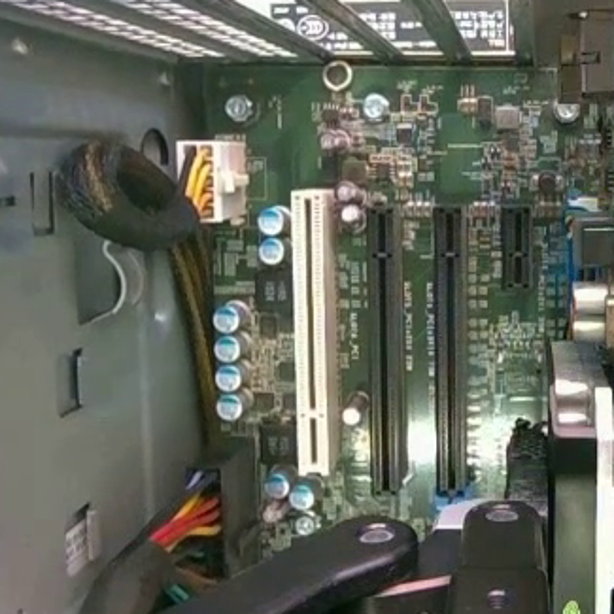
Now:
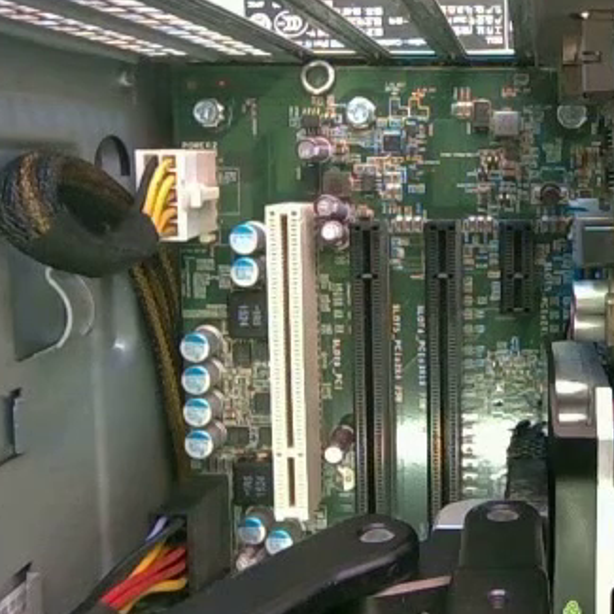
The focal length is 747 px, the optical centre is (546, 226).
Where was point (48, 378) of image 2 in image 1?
[104, 341]
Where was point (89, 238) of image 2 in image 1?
[144, 217]
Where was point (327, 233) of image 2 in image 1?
[346, 216]
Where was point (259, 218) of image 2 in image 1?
[285, 202]
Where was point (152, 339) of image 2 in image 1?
[187, 312]
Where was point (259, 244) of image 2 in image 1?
[285, 226]
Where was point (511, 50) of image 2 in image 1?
[511, 51]
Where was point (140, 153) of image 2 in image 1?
[181, 144]
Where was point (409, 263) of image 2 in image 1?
[419, 244]
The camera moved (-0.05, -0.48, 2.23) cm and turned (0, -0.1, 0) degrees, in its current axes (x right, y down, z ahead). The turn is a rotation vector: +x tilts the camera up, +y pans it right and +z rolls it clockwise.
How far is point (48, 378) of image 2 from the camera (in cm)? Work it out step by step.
Same point in image 1: (104, 341)
Lens distortion: too large to triangulate
Estimated depth ≈ 16.4 cm
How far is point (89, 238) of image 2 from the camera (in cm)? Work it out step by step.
Same point in image 1: (144, 217)
Lens distortion: small
Without the rotation = (144, 217) rotated by (0, 0.1, 0) degrees = (146, 217)
Disparity in x = 146 - 89 = 57 px
Pixels from centre = 146 - 546 = -400 px
Depth = (focal length × move right - pixels from centre × move ahead) / disparity = (747 × (-0.05) - (-400) × 2.23) / 57 = (-37.35 - (-892)) / 57 = 854.65 / 57 = 15.0 cm
